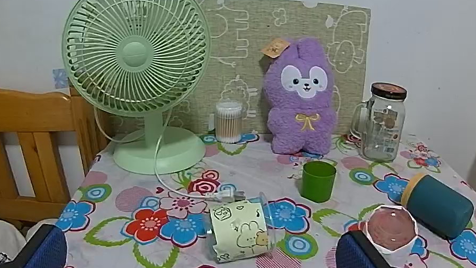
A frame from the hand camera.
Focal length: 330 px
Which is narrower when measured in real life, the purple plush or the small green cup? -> the small green cup
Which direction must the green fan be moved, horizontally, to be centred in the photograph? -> right
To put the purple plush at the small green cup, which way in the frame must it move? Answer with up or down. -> down
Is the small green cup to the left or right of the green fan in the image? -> right
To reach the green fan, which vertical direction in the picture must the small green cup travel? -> up
